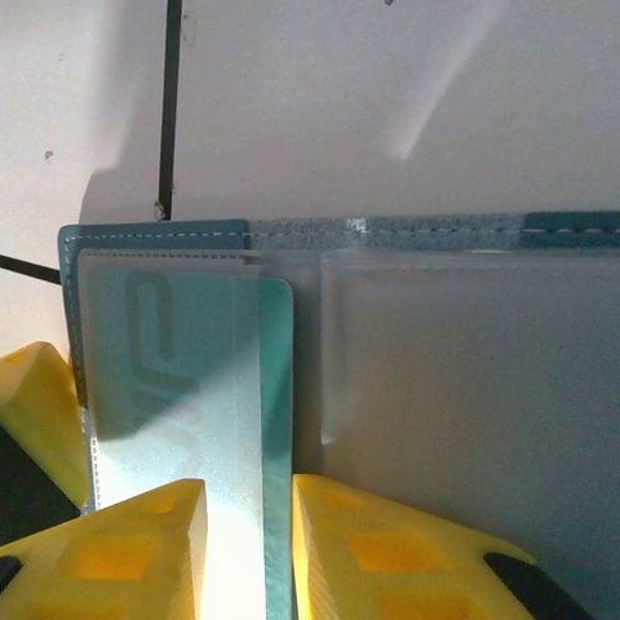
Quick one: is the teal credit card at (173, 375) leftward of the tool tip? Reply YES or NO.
YES
